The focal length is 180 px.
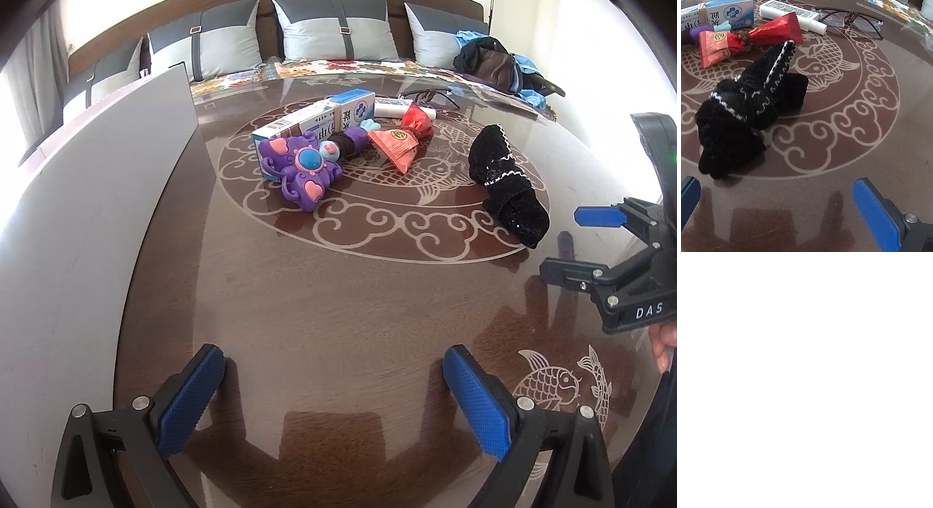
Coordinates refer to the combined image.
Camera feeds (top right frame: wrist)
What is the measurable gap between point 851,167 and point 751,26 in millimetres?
218

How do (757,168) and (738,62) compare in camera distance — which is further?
(738,62)

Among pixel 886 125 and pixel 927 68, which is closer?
pixel 886 125

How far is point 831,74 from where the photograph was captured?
19.3 cm

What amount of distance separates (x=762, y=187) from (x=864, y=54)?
0.701ft

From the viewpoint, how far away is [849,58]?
0.217 metres

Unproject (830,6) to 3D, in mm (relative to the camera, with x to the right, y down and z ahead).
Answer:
(59, -240, 312)

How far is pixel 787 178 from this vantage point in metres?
0.127

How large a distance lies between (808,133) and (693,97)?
0.361 feet

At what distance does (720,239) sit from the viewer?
0.093 m

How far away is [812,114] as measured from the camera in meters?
0.160

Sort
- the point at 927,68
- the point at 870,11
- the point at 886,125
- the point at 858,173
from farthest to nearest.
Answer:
the point at 870,11, the point at 927,68, the point at 886,125, the point at 858,173

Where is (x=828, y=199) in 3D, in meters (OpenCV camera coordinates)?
(0.017, 0.053, 0.125)

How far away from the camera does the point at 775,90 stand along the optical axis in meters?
0.120

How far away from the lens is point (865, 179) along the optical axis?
0.366 ft

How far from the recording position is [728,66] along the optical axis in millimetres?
170

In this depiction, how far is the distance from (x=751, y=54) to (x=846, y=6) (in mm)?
280
